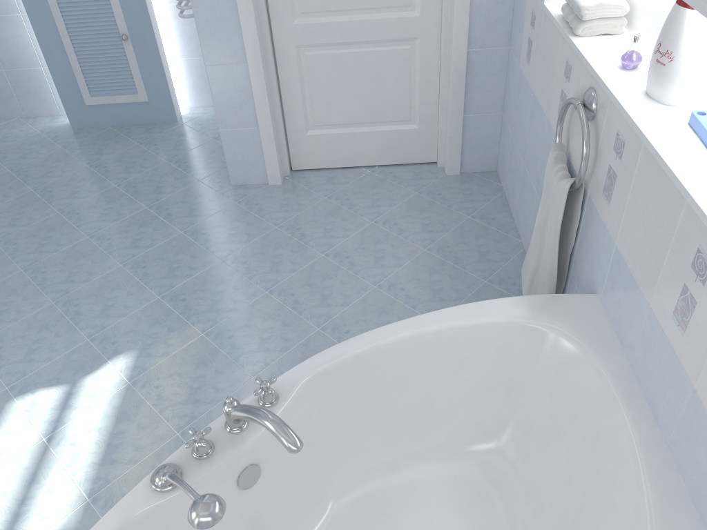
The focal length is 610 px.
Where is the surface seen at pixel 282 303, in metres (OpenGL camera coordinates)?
(-0.30, -0.16, -2.59)

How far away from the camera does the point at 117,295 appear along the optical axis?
106 inches

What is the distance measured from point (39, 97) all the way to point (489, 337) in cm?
359

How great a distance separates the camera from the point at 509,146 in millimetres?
2945

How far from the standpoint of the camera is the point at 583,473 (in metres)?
1.63

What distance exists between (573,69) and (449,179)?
128cm

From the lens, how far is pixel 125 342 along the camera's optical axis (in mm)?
2466

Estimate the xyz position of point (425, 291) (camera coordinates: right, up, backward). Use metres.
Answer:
(0.30, -0.11, -2.59)

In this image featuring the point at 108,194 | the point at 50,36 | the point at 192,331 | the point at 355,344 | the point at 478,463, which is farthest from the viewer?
the point at 50,36

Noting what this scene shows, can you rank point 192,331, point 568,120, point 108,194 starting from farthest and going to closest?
point 108,194 → point 192,331 → point 568,120

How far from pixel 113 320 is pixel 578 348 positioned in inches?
72.5

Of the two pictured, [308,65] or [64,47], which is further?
[64,47]

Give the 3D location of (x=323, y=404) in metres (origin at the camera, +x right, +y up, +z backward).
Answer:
(-0.09, -0.40, -1.77)

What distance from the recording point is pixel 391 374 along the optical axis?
1830 mm

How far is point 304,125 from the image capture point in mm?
3219

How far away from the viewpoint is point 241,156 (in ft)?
10.5

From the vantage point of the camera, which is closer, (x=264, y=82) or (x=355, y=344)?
(x=355, y=344)

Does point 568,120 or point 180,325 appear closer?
point 568,120

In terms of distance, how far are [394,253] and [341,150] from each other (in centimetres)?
81

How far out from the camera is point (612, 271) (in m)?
1.75

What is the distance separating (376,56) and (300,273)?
45.0 inches

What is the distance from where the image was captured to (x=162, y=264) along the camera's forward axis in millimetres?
2836

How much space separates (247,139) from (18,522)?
1.97 m
